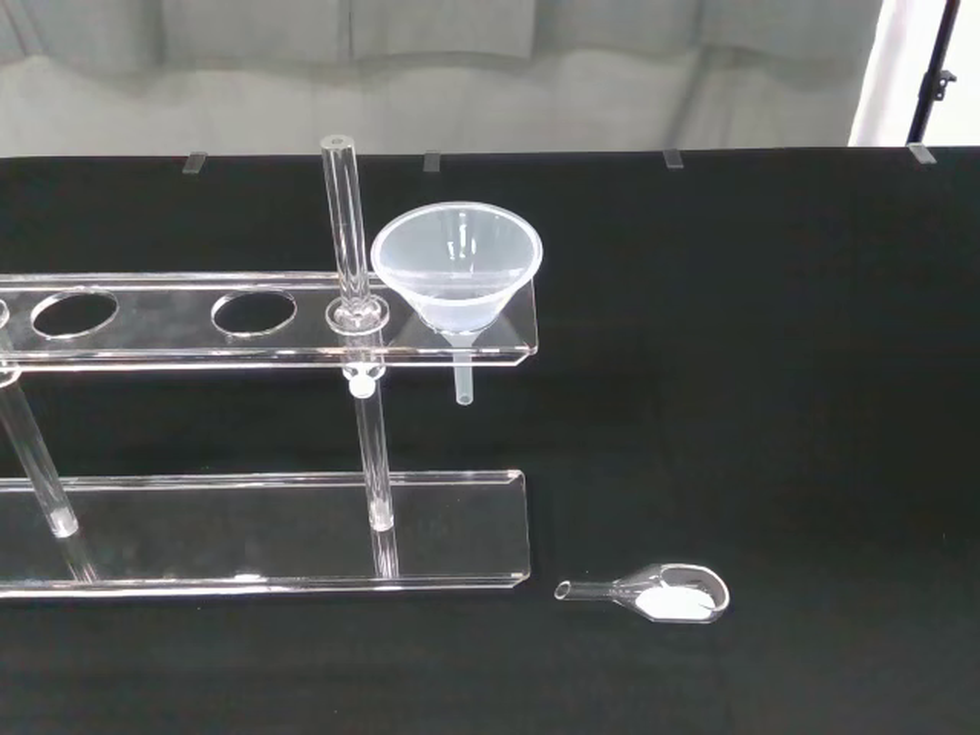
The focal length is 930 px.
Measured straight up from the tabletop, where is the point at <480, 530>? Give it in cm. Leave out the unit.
0.0
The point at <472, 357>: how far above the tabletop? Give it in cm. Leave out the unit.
18.1
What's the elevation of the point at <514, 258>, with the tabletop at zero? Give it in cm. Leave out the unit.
21.3
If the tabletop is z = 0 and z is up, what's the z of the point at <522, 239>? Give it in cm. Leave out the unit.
22.3
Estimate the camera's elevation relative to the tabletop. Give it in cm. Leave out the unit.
49.6
